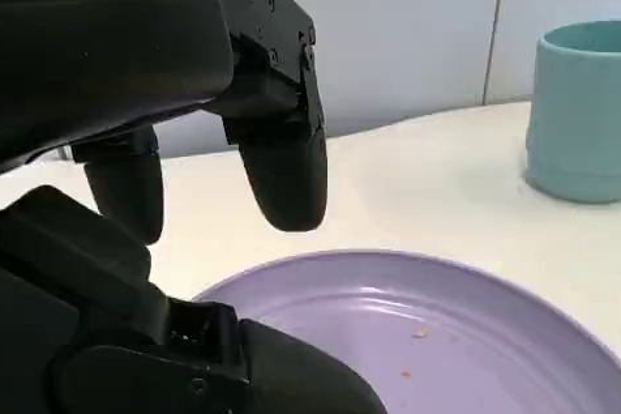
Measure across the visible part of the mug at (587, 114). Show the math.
Actual span ~ 11.2 cm
Endpoints: (587, 22), (587, 203)
Span in pixels = 203 - 22 = 181 px
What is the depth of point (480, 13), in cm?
40.9
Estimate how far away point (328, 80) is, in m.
0.44
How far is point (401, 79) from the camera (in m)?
0.44
